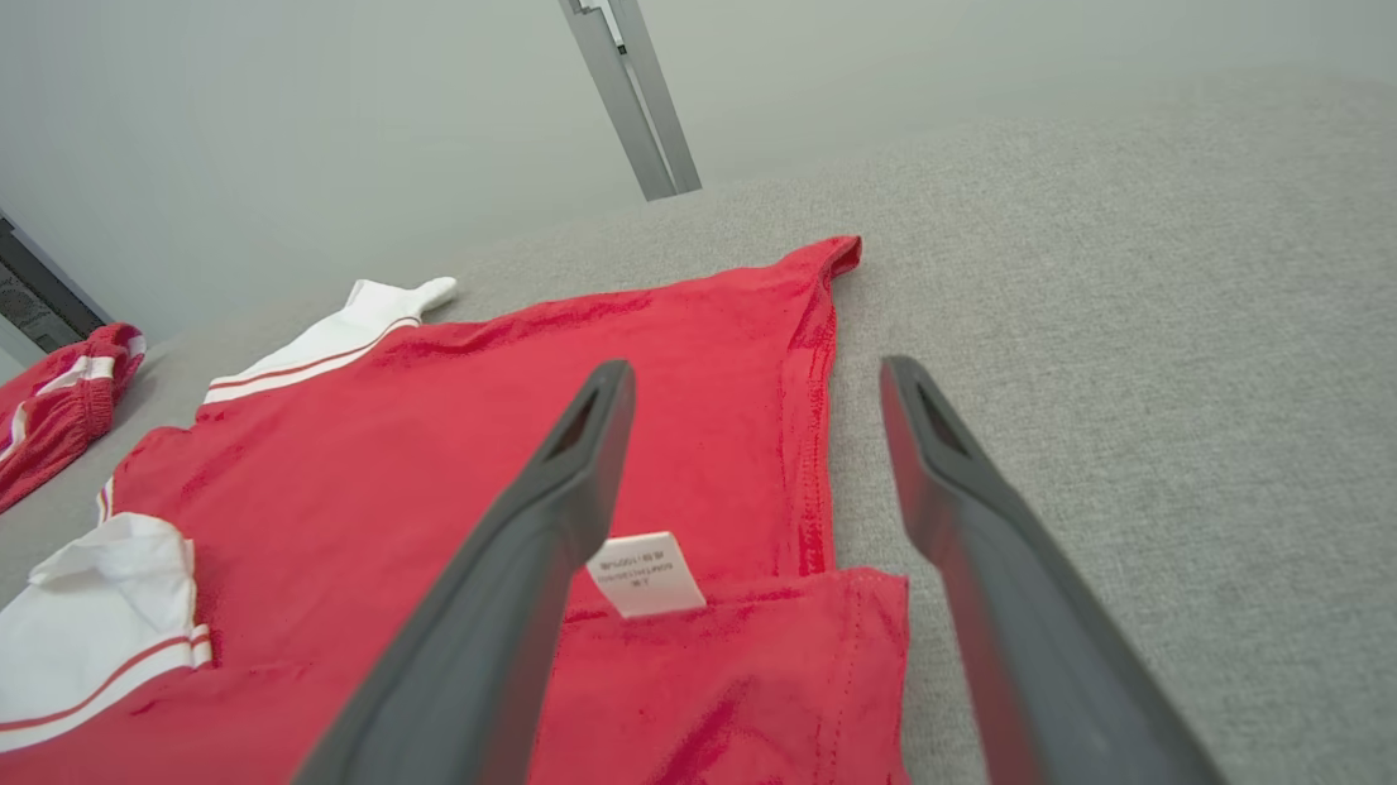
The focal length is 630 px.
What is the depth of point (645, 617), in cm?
18.0
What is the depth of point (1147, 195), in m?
0.295
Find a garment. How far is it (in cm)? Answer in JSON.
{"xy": [496, 431], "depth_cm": 28.3}
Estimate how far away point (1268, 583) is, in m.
0.158
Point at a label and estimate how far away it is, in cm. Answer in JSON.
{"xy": [647, 573], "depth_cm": 17.0}
